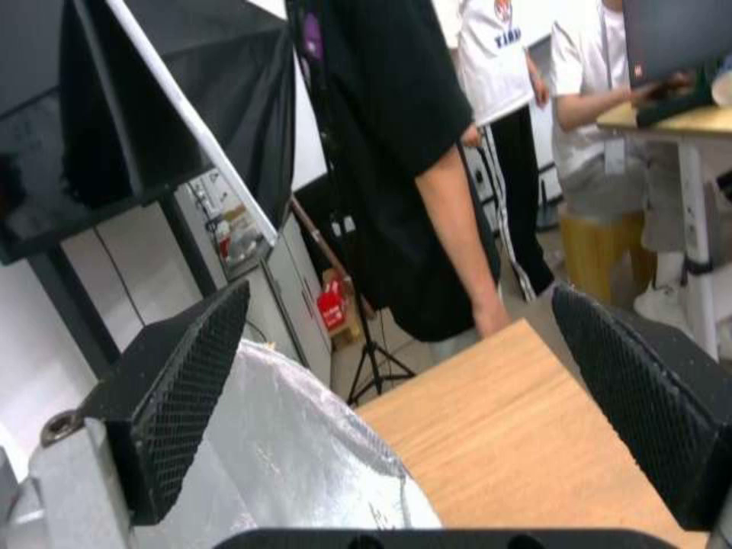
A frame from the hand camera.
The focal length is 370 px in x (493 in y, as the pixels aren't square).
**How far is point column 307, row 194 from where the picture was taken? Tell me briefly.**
Roughly 2.480 metres.

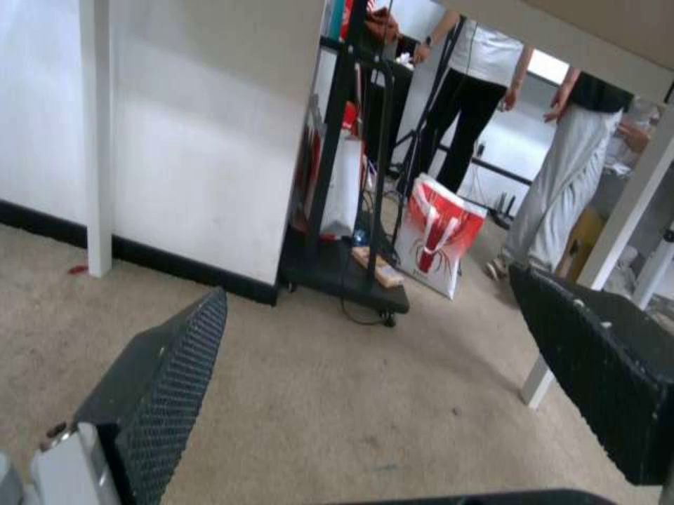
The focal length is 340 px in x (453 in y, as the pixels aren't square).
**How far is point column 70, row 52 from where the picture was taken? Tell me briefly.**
Roughly 0.760 metres.

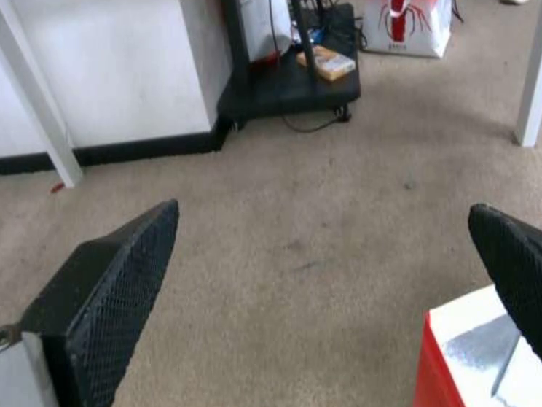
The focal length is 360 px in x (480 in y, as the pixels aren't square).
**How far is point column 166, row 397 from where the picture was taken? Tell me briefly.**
Roughly 0.567 metres.

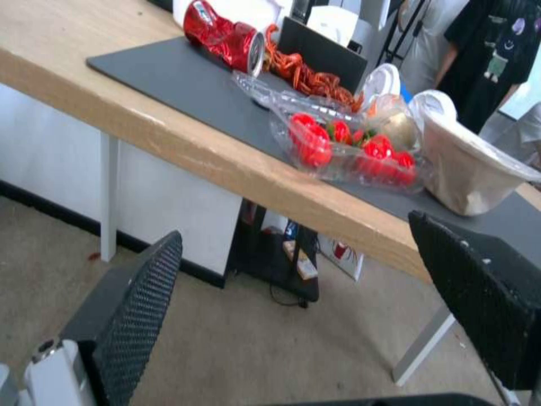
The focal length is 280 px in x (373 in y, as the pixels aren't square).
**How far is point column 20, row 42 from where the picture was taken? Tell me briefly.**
Roughly 0.212 metres.

